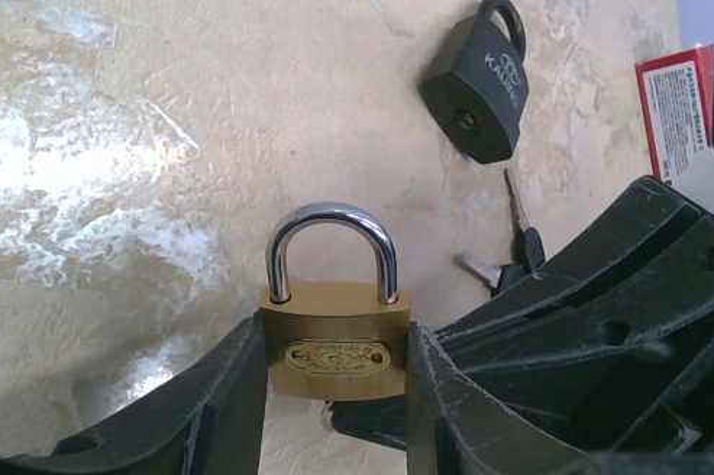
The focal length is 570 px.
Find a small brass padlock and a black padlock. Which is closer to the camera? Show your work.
Small brass padlock: pixel (336, 336), depth ≈ 13.9 cm
Black padlock: pixel (475, 83), depth ≈ 24.8 cm
Depths: 13.9 < 24.8
Closer: small brass padlock
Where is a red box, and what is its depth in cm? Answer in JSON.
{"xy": [674, 83], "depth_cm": 43.8}
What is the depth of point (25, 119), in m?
0.151
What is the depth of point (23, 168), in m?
0.150
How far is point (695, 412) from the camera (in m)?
0.166
